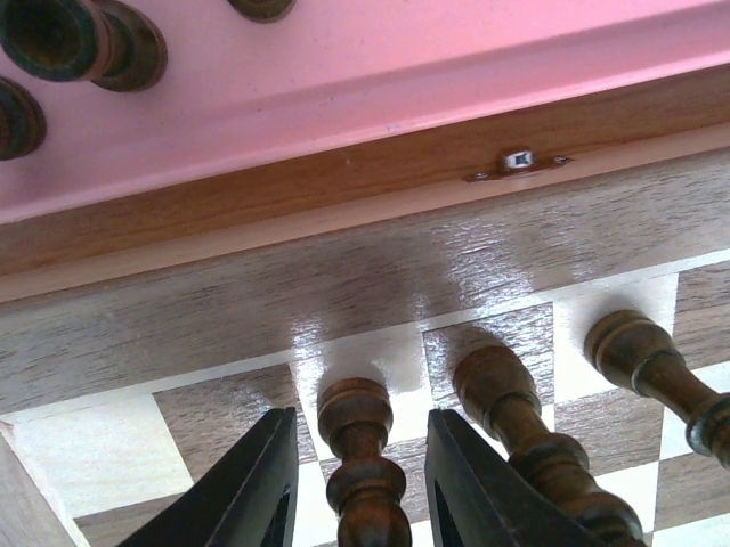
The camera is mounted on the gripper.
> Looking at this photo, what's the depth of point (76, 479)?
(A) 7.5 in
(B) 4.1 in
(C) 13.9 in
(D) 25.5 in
(B)
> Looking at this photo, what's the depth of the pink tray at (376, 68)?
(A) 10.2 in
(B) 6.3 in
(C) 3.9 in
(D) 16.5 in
(C)
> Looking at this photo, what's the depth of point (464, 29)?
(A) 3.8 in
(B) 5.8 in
(A)
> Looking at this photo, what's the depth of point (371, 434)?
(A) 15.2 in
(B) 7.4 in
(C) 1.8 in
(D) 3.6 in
(D)
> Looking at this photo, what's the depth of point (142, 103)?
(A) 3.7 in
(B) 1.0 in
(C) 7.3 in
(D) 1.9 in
(A)
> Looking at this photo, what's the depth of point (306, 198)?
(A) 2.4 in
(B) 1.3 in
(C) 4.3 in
(C)
